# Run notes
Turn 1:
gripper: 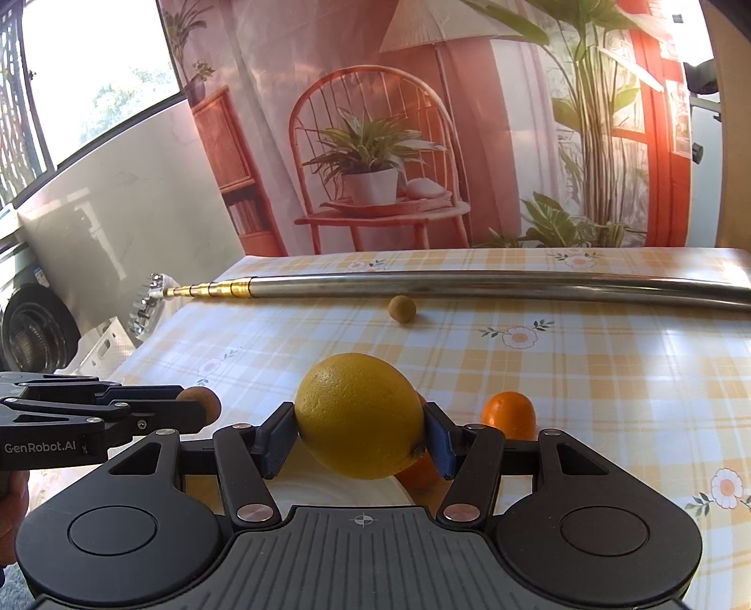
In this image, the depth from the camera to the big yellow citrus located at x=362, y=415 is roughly 121 mm.
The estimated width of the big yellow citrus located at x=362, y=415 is 48 mm.
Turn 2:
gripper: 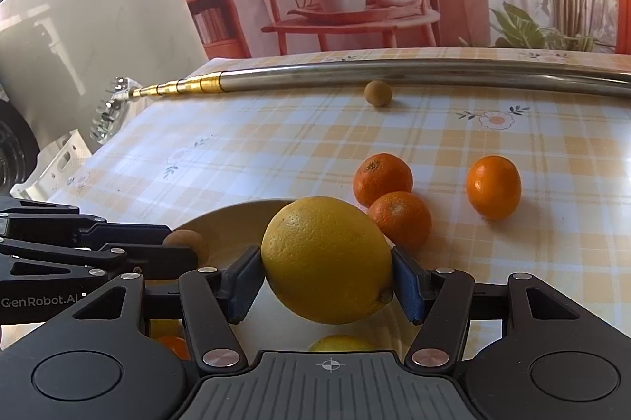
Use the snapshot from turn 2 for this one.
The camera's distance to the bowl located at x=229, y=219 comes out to 230 mm.
